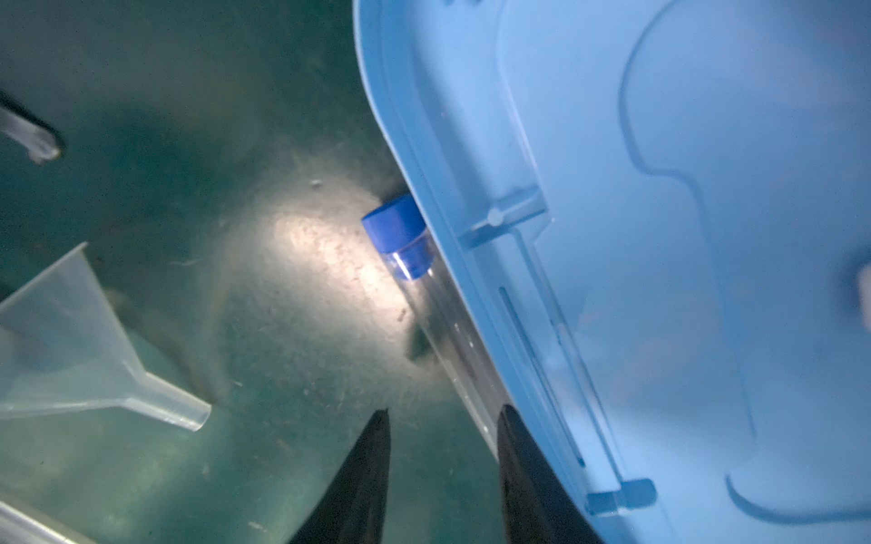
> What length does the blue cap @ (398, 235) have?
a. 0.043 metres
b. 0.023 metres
b. 0.023 metres
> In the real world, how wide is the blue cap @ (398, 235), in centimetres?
1.5 centimetres
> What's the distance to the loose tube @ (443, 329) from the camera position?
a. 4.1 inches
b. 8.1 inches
a. 4.1 inches
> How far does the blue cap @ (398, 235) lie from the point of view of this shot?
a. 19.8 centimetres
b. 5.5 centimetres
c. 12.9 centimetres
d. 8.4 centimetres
d. 8.4 centimetres
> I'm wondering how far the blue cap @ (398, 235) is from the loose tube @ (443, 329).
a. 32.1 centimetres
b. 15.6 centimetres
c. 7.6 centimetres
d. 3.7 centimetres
d. 3.7 centimetres
